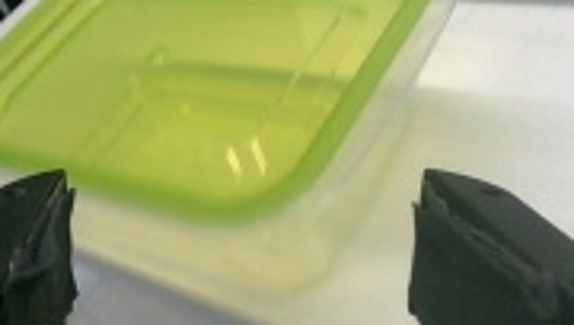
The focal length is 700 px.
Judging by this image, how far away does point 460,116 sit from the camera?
0.732 feet

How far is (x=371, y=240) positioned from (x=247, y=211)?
4.3 cm

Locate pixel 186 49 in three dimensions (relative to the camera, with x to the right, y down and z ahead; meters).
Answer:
(-0.034, -0.038, 0.229)

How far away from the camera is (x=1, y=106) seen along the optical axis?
231mm

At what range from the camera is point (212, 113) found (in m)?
0.208

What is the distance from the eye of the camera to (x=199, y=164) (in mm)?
193

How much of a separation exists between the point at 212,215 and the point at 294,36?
7.0 centimetres

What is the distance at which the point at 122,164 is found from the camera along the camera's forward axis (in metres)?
0.201

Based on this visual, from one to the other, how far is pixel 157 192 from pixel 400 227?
0.223ft

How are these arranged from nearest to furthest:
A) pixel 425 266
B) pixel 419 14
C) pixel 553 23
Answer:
1. pixel 425 266
2. pixel 419 14
3. pixel 553 23

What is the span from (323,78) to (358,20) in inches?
0.91

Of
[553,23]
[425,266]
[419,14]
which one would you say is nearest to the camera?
[425,266]

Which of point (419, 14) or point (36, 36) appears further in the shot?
point (36, 36)

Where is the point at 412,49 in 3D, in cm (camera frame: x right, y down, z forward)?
(3.4, -3.2, 20.3)

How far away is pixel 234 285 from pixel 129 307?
0.274m

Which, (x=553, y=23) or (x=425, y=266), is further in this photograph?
(x=553, y=23)

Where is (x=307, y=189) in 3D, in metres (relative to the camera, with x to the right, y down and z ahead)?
(0.004, 0.007, 0.174)

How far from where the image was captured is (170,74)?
0.733ft

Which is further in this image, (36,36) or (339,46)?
(36,36)

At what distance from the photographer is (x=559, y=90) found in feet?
0.719

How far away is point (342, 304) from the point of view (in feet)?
0.608

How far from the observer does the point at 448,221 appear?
0.304 feet

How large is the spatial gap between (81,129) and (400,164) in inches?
3.92
